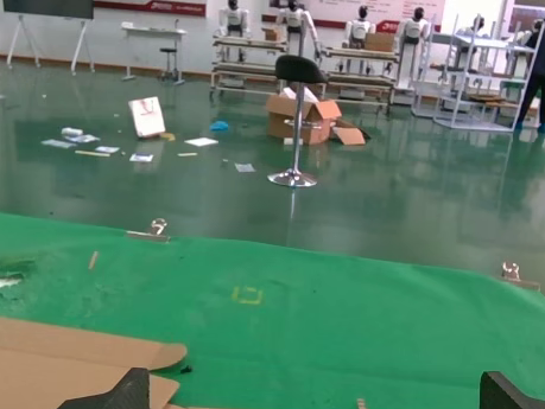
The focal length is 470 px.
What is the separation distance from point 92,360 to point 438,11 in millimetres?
5063

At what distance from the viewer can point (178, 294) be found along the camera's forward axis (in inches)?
24.50

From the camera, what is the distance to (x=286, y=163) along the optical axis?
336.8cm

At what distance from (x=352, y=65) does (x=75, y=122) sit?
2.822 metres

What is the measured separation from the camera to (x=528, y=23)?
169.91 inches

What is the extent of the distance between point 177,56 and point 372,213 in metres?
3.416

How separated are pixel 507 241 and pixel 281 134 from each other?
2.113 meters

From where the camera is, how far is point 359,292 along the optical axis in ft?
2.144

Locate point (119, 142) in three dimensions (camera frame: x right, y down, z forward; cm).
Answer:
(-114.2, -46.3, 349.1)

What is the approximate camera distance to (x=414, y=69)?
4.867 metres

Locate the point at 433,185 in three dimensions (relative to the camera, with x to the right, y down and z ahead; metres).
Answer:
(1.106, -0.131, 3.148)

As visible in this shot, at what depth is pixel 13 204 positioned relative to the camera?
2.451 metres

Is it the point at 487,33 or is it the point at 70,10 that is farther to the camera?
the point at 70,10

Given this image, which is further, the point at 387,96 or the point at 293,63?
the point at 387,96

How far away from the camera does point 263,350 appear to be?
0.529 meters

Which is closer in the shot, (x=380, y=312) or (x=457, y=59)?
(x=380, y=312)

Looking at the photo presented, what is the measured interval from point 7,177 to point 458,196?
2780mm

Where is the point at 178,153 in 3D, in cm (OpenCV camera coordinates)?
(-67.7, -37.2, 338.3)

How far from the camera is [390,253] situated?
2269mm

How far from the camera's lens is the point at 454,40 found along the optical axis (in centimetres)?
453.3

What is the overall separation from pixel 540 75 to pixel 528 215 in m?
2.178

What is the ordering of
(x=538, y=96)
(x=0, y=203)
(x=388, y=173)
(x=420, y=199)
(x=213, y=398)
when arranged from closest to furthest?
(x=213, y=398), (x=0, y=203), (x=420, y=199), (x=388, y=173), (x=538, y=96)

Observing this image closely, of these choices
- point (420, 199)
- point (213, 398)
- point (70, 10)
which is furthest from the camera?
point (70, 10)
